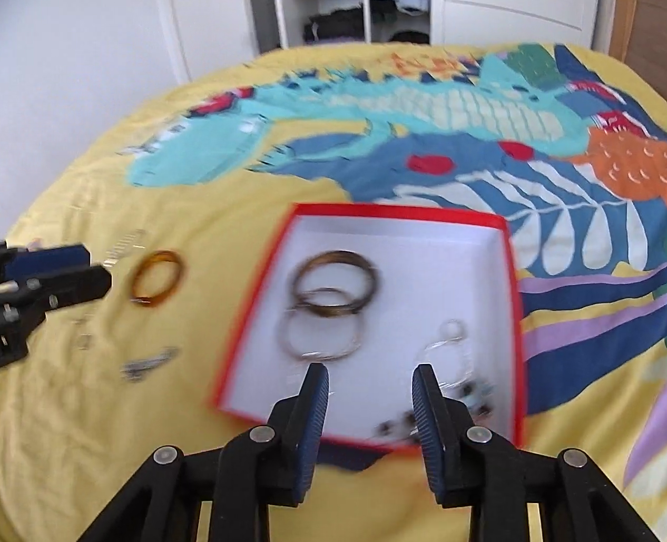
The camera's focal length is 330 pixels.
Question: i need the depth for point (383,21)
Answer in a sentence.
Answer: Seen from the camera, point (383,21) lies at a depth of 122.0 cm.

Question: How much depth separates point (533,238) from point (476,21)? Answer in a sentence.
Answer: Relative to the camera, point (476,21) is deeper than point (533,238) by 68.4 cm.

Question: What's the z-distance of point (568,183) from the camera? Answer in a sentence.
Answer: Relative to the camera, point (568,183) sits at a depth of 33.8 cm.

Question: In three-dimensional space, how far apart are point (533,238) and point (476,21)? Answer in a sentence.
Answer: The distance from point (533,238) to point (476,21) is 129.1 cm.

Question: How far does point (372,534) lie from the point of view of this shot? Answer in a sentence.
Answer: Point (372,534) sits 15.5 cm from the camera.

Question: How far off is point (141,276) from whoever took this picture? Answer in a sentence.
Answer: The range from the camera to point (141,276) is 34.9 cm.

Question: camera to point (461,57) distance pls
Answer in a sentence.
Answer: In this image, the depth of point (461,57) is roughly 74.9 cm.

